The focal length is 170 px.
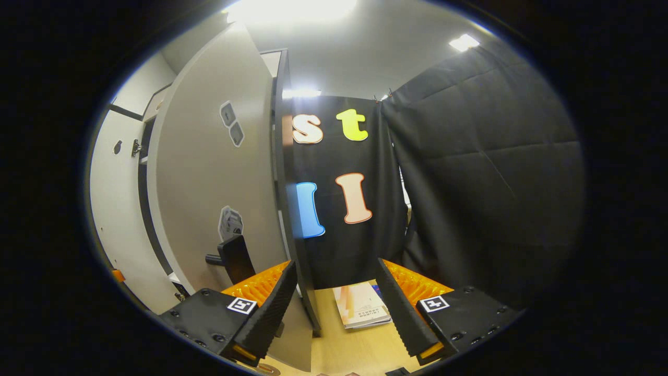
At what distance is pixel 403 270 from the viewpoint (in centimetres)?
11.2

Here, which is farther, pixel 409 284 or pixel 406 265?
pixel 406 265

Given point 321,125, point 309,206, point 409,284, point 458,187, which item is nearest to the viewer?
point 409,284

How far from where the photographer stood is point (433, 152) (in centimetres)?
66.2

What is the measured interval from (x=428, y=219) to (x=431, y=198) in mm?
117

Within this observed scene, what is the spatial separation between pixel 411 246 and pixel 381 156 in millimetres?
649

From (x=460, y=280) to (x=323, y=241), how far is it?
736mm

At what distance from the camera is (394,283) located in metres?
0.095

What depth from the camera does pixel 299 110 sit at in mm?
884

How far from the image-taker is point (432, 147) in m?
0.663

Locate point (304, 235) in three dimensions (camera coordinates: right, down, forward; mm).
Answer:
(-142, 231, 744)

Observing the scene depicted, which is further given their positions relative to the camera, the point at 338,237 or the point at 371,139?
the point at 371,139

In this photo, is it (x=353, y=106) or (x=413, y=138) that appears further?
(x=353, y=106)

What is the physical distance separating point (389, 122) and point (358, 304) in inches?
46.38

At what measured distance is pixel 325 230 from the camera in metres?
0.842

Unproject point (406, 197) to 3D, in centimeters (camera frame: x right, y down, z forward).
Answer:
(44.2, 3.8, 95.9)

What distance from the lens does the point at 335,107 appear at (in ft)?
3.224

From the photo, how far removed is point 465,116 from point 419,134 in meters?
0.303

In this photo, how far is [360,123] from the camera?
1.022 metres

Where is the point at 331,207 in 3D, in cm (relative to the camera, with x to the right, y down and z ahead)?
(-1.9, 9.5, 86.9)

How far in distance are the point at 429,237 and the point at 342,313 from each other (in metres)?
0.574

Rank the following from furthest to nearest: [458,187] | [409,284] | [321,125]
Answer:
[321,125], [458,187], [409,284]

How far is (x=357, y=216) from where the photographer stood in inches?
35.56
